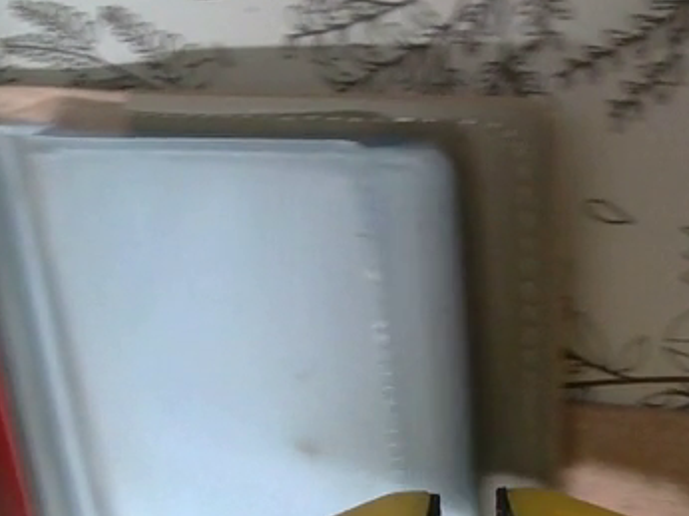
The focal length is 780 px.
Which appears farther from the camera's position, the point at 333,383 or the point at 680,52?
the point at 333,383

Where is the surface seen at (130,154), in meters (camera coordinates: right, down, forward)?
(-0.028, -0.014, 0.108)

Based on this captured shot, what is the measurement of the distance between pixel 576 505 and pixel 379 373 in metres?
0.03

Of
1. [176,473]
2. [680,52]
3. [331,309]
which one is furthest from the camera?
[176,473]

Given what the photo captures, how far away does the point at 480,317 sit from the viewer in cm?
9.5

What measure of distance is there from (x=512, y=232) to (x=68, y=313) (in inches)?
2.72

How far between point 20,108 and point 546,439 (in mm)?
88

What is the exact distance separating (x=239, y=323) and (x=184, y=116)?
29mm

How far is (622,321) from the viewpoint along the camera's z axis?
0.09 metres

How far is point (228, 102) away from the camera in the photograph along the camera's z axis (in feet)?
0.35

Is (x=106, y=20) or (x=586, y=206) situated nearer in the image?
(x=586, y=206)

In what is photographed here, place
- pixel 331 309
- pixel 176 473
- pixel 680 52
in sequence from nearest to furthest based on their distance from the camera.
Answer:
pixel 680 52, pixel 331 309, pixel 176 473

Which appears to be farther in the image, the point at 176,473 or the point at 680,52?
the point at 176,473

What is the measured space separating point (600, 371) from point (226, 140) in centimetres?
5.6

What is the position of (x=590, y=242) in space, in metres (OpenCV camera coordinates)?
(0.030, -0.002, 0.092)

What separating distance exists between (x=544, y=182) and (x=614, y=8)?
0.02 m

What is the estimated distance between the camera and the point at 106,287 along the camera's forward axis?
0.12 meters

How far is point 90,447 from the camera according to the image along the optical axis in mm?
130

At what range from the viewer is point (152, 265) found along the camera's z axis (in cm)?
11.3

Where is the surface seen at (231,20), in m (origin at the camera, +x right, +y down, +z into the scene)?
(-0.015, -0.031, 0.104)

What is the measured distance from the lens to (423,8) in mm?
92

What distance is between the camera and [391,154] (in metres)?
0.09

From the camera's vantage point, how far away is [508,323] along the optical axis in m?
0.10
